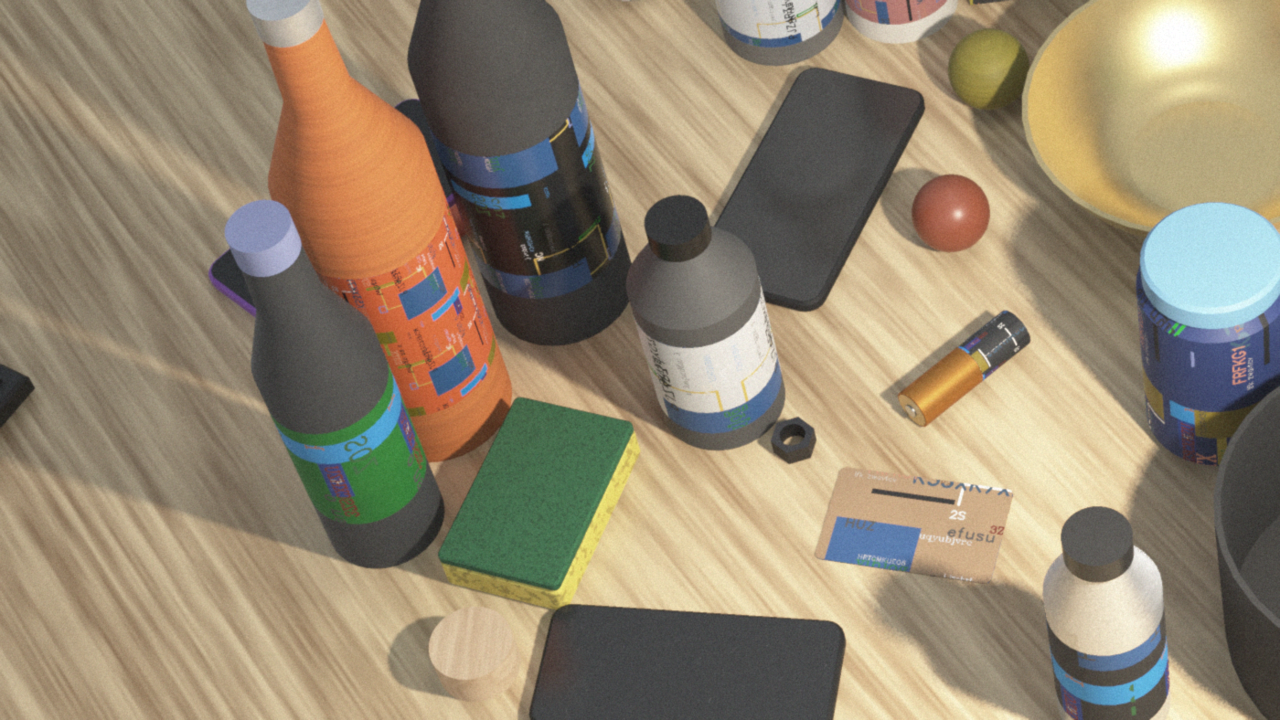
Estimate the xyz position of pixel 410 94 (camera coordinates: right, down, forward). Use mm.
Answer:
(-128, -148, 1671)

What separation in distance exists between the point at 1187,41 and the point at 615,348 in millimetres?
339

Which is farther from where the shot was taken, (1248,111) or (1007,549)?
(1248,111)

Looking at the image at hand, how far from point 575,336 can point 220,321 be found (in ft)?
0.65

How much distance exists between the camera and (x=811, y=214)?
155.6cm

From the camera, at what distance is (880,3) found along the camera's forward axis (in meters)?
1.61

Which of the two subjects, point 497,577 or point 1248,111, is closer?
point 497,577

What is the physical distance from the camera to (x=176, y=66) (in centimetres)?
171.8

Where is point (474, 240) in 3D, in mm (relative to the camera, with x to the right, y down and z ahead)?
(-83, -60, 1501)

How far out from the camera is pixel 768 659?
1.40 meters

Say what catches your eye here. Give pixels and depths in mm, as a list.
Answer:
- battery (964, 368): 1466 mm
- jar (1208, 324): 1340 mm

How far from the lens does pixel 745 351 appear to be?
1435mm

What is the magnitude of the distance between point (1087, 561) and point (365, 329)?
0.35 metres

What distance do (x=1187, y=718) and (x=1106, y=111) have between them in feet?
1.17

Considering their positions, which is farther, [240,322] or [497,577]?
[240,322]

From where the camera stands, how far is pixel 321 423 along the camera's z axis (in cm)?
138.3

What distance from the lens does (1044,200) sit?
60.82 inches

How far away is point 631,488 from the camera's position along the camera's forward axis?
148.2cm
